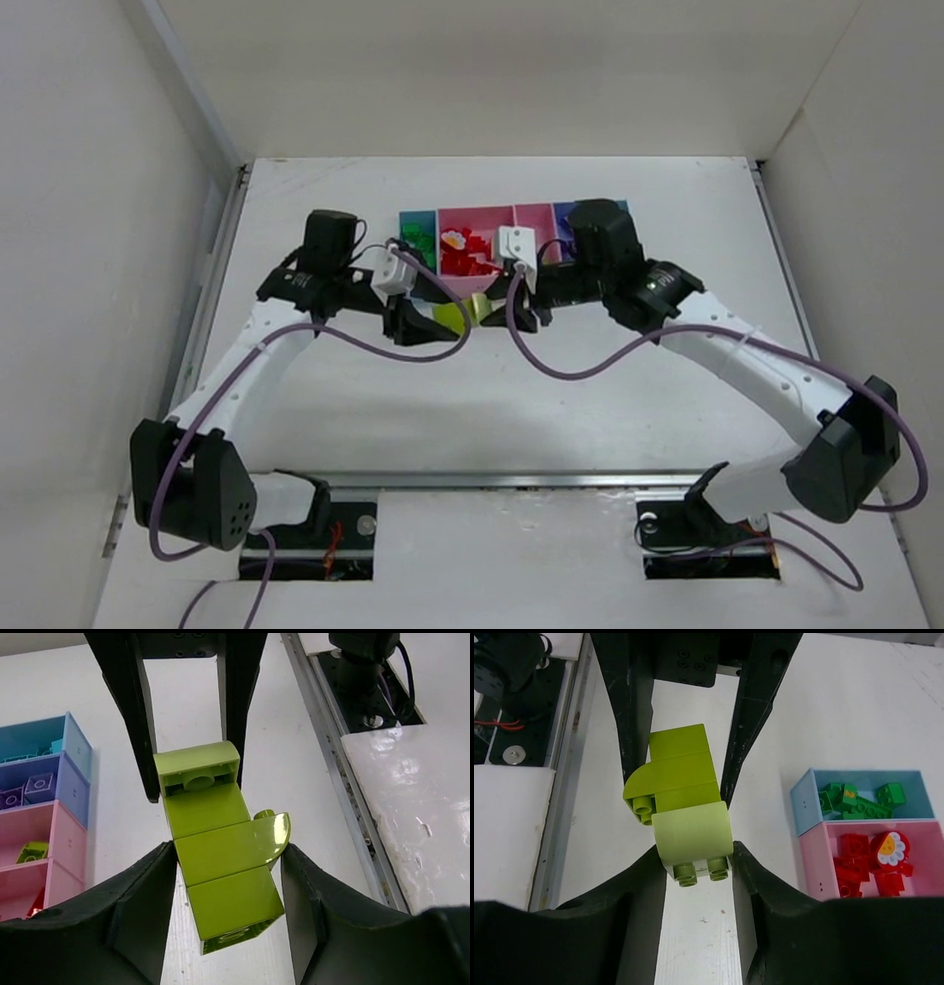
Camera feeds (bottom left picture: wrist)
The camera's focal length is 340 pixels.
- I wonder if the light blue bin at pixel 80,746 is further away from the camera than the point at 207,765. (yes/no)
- Yes
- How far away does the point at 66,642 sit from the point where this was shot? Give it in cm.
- Roughly 72.3 cm
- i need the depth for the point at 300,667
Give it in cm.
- Roughly 59.4 cm
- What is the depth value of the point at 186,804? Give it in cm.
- Roughly 13.7 cm
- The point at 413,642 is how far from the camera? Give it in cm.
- Roughly 60.0 cm
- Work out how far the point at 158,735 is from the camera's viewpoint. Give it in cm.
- Roughly 53.0 cm
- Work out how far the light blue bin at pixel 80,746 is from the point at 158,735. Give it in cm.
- Roughly 11.5 cm
